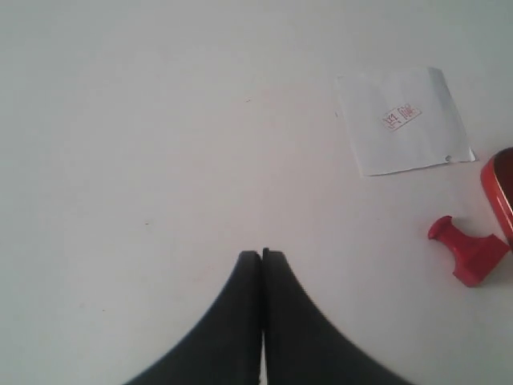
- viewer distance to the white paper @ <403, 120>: 395 mm
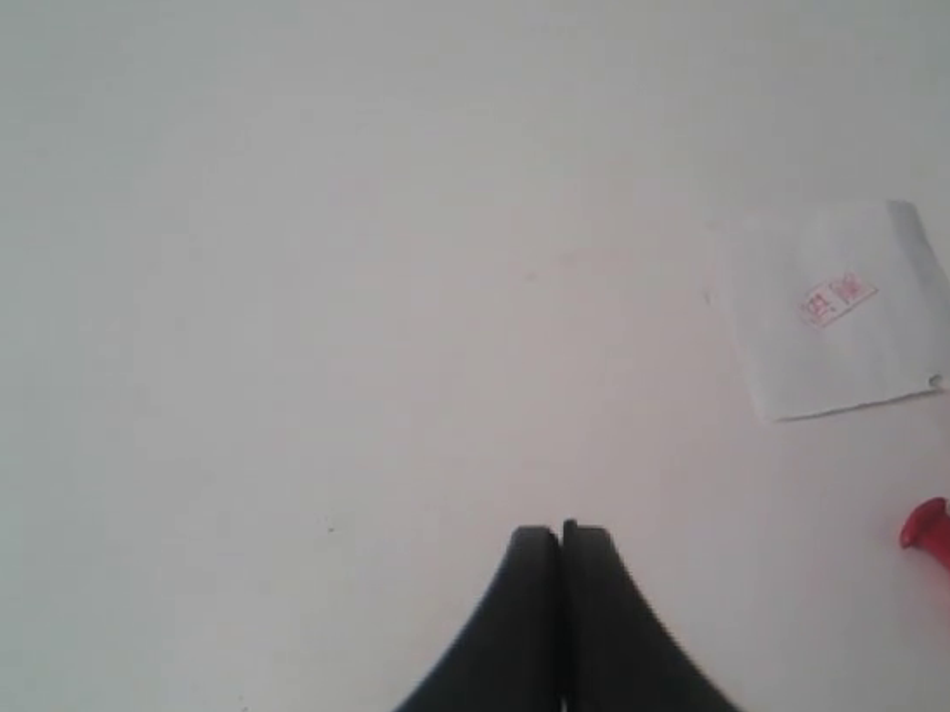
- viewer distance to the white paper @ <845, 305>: 427 mm
